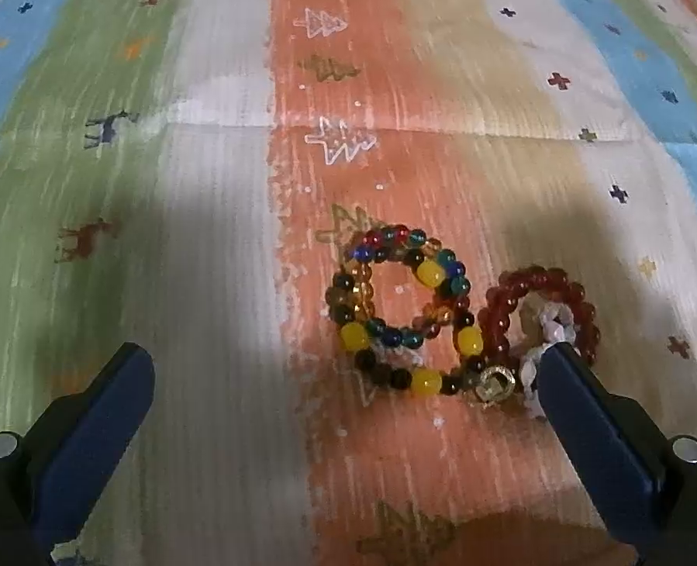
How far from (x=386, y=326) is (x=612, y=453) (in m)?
0.15

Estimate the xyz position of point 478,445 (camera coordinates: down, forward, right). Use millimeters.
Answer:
(76, 206, 59)

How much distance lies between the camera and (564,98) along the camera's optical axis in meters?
0.34

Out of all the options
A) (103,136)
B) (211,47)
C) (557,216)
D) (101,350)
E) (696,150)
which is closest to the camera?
(101,350)

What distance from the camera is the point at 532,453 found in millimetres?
207

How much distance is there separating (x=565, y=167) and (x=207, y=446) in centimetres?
28.0

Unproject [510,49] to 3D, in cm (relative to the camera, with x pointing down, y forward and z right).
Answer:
(-19.9, 36.0, 14.2)

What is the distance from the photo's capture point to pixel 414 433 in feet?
0.67

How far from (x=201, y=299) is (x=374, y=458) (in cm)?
10.6

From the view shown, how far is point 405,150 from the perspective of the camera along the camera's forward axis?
0.28 m

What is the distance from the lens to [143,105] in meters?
0.27

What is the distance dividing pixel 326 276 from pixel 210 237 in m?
0.06

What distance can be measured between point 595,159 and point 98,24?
1.315ft

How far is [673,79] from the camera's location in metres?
0.39

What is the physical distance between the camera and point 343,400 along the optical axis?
0.21 m

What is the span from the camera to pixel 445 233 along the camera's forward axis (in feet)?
0.85

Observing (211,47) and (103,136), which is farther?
(211,47)

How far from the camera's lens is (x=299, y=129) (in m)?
0.28

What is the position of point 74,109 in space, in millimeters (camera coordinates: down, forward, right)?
(-107, 258, -179)

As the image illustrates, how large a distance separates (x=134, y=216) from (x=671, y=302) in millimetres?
328

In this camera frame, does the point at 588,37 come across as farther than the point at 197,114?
Yes

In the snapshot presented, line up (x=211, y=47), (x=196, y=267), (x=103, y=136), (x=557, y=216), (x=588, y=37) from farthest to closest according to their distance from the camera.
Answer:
(x=588, y=37), (x=211, y=47), (x=557, y=216), (x=103, y=136), (x=196, y=267)

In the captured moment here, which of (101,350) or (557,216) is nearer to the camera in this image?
(101,350)
